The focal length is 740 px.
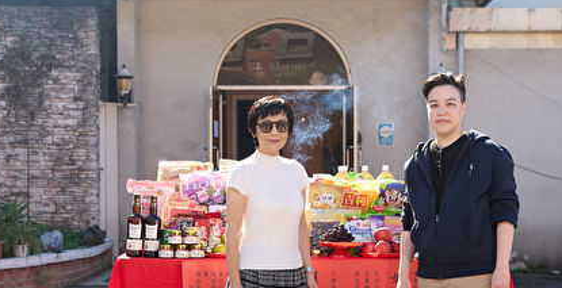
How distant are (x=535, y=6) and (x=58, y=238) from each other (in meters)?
8.98

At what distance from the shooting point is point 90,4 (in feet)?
40.2

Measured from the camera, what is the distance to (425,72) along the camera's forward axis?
11.9 m

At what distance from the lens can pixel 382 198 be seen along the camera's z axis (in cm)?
494

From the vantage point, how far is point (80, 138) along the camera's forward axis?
447 inches

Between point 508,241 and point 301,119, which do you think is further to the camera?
point 301,119

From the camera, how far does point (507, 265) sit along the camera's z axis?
360 cm

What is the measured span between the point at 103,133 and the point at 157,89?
1121 millimetres

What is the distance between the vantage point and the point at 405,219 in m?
4.05

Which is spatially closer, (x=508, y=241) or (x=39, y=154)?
(x=508, y=241)

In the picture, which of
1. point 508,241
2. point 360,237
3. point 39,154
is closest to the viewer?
point 508,241

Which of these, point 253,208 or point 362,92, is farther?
point 362,92

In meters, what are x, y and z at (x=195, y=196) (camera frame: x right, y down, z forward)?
(-0.56, 0.34, 4.78)

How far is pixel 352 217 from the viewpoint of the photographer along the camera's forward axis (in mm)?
4896

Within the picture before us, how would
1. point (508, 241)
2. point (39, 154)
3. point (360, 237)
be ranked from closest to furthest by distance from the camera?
point (508, 241), point (360, 237), point (39, 154)

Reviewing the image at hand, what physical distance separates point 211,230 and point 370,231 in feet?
3.43

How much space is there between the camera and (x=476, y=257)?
3.62m

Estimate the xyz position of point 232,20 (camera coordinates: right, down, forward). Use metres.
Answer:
(-0.78, -1.98, 11.93)

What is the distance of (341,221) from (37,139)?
25.0 feet

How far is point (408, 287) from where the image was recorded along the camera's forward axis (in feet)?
13.0

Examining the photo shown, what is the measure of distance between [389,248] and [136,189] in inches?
64.8

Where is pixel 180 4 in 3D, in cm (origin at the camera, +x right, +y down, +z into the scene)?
(-161, -223, 1191)

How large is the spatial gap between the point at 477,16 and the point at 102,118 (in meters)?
6.08
